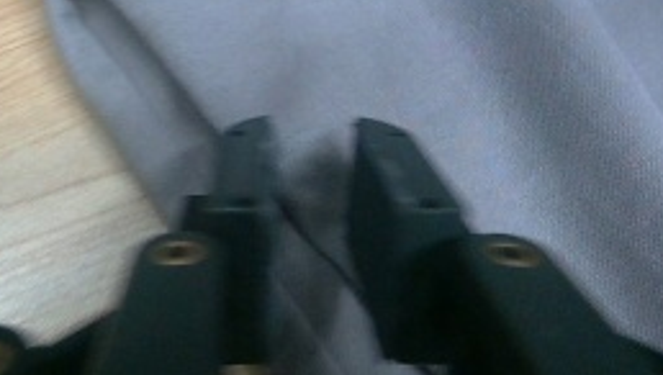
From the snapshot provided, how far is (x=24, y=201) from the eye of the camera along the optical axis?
0.104 meters

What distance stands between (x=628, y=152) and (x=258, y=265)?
0.241 ft

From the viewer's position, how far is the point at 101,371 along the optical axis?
0.171ft

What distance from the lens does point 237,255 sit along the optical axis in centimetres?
7.4

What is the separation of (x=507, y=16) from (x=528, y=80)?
0.057 ft

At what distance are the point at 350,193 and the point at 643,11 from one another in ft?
0.326

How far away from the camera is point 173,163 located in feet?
0.317

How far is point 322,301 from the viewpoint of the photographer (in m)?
0.093

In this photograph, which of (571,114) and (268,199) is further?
(571,114)

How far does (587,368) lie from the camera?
0.186 ft

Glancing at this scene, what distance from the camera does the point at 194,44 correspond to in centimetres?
10.7

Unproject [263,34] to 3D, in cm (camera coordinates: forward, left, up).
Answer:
(11.4, 1.4, 3.2)

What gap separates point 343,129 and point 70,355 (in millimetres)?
63

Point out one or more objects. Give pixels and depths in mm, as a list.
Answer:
- cloth (486, 34): 123 mm

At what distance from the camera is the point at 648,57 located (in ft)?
0.441

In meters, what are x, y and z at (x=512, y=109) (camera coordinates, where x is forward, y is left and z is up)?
(0.114, -0.035, 0.016)

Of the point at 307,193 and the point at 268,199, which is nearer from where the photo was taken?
the point at 268,199
